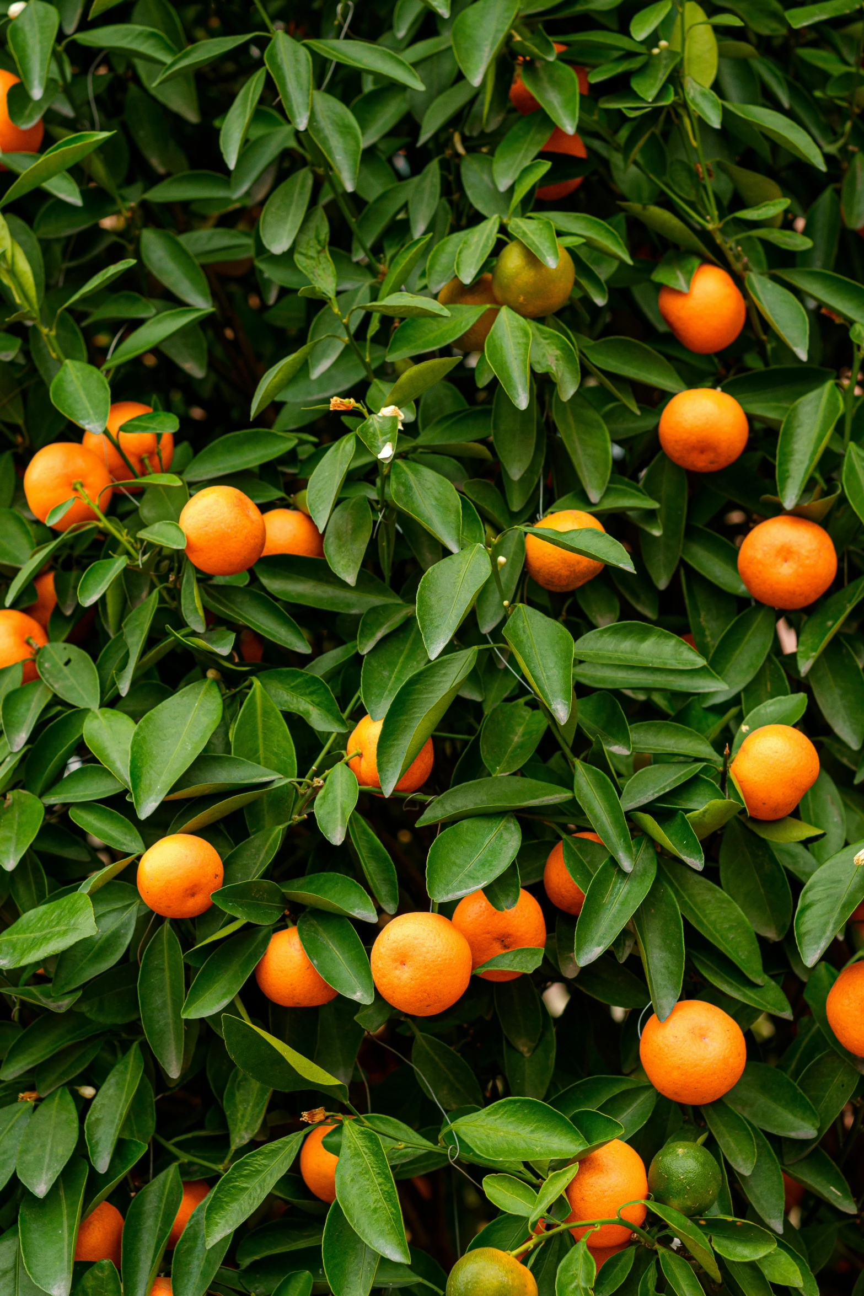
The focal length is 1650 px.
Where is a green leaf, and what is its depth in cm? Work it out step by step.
Pixel: (164, 998)
Opposite edges: (162, 924), (171, 1078)
Apparent size = sqrt((171 - 162)^2 + (1078 - 924)^2) = 154 px
Actual size ≈ 7.2 cm
Depth = focal length * actual size / apparent size = 1650 * 7.2 / 154 = 77.1 cm
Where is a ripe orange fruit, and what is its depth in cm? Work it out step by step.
Pixel: (421, 963)
Opposite edges: (401, 914), (440, 1011)
Apparent size = sqrt((440 - 401)^2 + (1011 - 914)^2) = 105 px
Actual size ≈ 4.6 cm
Depth = focal length * actual size / apparent size = 1650 * 4.6 / 105 = 72.3 cm
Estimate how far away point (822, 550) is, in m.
0.837
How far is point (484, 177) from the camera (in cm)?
90.3
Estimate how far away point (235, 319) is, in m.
1.023
